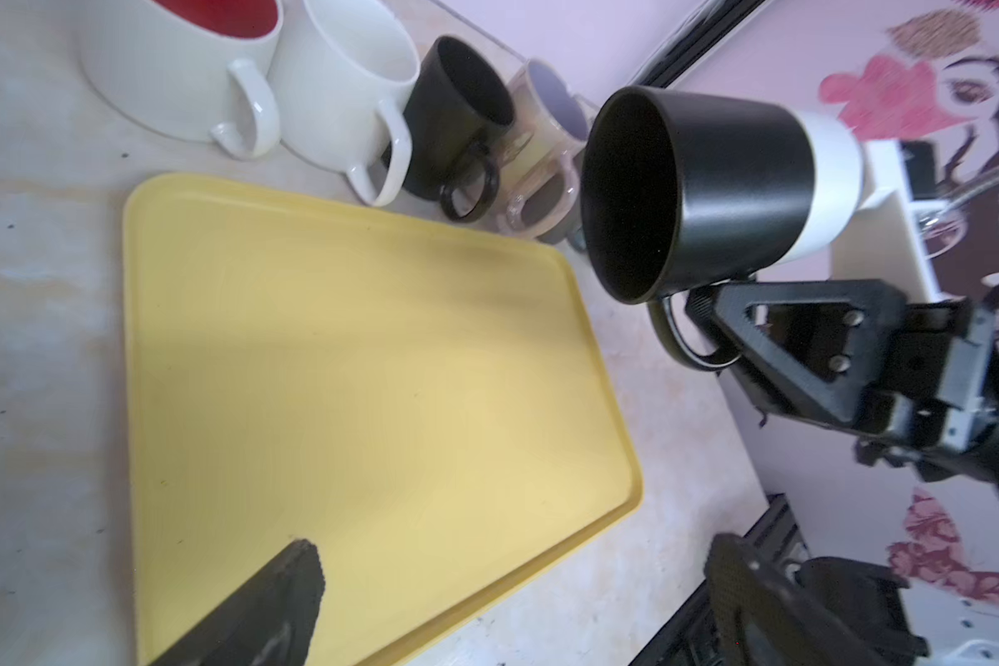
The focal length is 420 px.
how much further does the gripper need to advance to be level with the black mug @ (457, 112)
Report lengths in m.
Approx. 0.285 m.

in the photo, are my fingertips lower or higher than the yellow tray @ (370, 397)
Lower.

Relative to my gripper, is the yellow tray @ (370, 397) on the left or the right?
Left.

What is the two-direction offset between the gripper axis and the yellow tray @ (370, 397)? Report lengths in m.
0.090 m left, then 0.074 m down.

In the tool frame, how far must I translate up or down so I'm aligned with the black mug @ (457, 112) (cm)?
8.2 cm up.

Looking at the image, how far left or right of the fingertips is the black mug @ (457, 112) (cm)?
3.7 cm left.

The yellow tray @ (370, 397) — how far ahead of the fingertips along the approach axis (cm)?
Approx. 16.5 cm.

